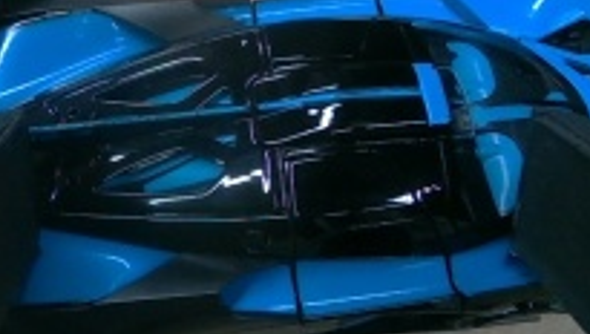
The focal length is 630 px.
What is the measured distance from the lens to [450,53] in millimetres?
102

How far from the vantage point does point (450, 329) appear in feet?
0.40

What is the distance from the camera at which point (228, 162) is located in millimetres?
89

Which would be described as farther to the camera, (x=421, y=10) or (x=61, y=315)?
(x=421, y=10)

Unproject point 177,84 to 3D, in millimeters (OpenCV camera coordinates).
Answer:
(-18, -12, 92)

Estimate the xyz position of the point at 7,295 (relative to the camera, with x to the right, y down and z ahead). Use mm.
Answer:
(-37, 17, 78)

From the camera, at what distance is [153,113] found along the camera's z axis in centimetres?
9.0

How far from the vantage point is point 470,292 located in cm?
10.0

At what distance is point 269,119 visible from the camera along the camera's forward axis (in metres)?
0.09

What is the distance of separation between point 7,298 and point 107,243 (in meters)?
0.01

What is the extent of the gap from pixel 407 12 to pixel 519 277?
50 millimetres

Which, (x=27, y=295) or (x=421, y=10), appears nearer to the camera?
(x=27, y=295)

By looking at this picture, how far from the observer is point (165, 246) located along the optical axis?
8.7 centimetres

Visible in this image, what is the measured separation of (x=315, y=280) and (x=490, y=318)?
39 millimetres

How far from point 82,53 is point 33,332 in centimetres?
4.5

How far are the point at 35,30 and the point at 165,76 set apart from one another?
32 millimetres

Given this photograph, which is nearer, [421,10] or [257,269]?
[257,269]

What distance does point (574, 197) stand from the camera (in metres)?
0.08

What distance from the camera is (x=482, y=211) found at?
0.314 ft

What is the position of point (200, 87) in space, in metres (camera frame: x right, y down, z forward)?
(-0.014, -0.012, 0.092)

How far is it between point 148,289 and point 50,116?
29 millimetres
